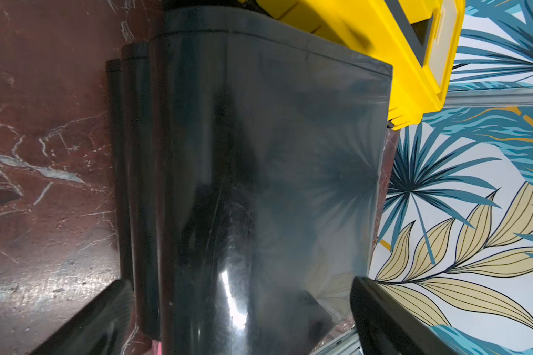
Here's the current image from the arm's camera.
### How far is the yellow toolbox @ <340, 5> from the end effector fingertips?
[A] 8.5 centimeters
[B] 17.6 centimeters
[C] 36.3 centimeters
[B]

